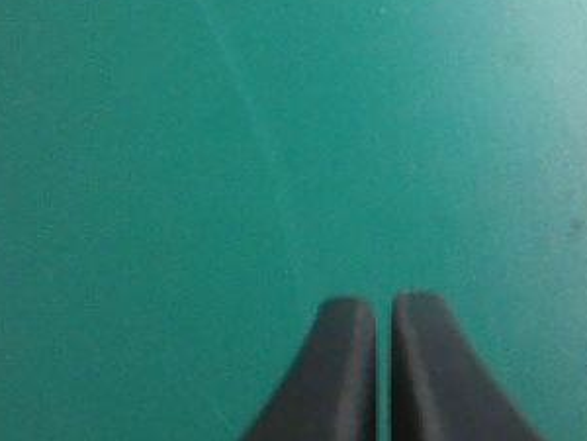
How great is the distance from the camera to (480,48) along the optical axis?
0.44 m

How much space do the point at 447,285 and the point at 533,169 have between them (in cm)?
6.2

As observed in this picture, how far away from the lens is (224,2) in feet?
1.64

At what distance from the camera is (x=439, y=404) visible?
9.0 centimetres

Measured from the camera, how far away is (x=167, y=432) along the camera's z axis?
0.45 metres

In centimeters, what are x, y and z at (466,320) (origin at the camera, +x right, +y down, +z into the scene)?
(7.3, 4.2, 40.8)

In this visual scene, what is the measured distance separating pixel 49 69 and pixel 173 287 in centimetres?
15.0

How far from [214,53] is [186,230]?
3.64 inches

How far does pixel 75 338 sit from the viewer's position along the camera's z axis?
0.48m

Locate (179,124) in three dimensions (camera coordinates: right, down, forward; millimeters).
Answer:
(-57, -48, 489)

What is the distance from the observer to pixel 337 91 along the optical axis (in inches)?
18.10

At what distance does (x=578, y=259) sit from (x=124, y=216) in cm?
22.0

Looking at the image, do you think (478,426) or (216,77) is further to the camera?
(216,77)

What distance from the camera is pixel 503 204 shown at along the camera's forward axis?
0.41 meters

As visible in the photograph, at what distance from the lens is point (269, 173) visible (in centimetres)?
46.2

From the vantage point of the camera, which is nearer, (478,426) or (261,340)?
(478,426)

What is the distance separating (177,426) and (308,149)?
13.6 centimetres

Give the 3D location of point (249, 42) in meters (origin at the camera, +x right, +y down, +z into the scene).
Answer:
(-0.023, -0.090, 0.486)

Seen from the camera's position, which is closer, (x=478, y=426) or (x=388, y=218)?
(x=478, y=426)

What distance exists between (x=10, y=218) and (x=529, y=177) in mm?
265

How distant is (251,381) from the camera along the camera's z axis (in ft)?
1.44
